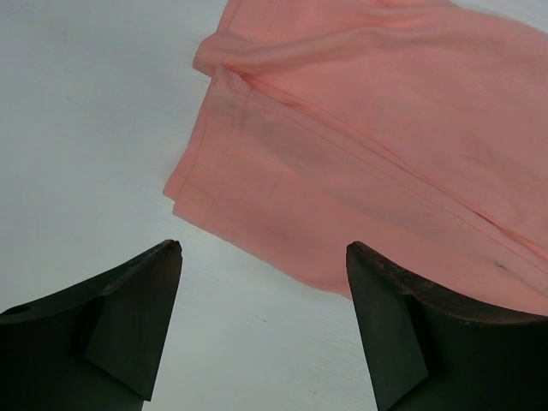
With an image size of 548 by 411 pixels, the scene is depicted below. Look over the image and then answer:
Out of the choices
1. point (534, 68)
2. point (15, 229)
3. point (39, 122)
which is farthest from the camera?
point (15, 229)

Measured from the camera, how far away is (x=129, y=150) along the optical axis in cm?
25.8

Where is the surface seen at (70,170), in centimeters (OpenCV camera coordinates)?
(-16.7, -3.2, 27.0)

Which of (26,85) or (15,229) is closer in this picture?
(26,85)

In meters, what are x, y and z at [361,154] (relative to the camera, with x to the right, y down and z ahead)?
(0.059, -0.038, 0.230)

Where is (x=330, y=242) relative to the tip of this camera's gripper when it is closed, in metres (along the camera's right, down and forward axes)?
(0.046, 0.008, 0.103)

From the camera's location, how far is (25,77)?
25.5 centimetres

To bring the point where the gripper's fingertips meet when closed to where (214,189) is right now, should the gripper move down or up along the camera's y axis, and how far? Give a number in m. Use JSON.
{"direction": "up", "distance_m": 0.032}

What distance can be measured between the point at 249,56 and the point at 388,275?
0.168m

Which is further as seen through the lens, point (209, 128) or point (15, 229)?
point (15, 229)

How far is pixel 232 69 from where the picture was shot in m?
0.214

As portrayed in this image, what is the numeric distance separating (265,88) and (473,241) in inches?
7.10

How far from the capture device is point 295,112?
22.5cm

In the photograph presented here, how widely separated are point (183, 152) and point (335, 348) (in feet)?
0.658

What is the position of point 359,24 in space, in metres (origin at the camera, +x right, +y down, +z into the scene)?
(0.053, -0.118, 0.211)

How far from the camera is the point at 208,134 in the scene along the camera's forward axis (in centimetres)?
24.2

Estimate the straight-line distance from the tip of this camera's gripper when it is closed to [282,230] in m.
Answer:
0.105

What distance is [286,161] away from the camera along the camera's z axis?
24.0 cm

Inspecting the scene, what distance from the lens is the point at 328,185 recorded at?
24.1cm

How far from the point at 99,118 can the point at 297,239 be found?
178 millimetres

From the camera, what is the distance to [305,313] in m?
0.275

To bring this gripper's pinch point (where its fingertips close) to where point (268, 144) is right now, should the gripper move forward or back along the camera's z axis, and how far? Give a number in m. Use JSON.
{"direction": "forward", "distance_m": 0.087}

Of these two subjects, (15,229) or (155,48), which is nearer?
(155,48)

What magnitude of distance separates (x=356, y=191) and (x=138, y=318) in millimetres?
174

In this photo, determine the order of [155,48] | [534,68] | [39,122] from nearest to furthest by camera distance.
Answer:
[534,68]
[155,48]
[39,122]

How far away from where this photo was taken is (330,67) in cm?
22.0

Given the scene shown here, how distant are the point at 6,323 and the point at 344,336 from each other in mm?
254
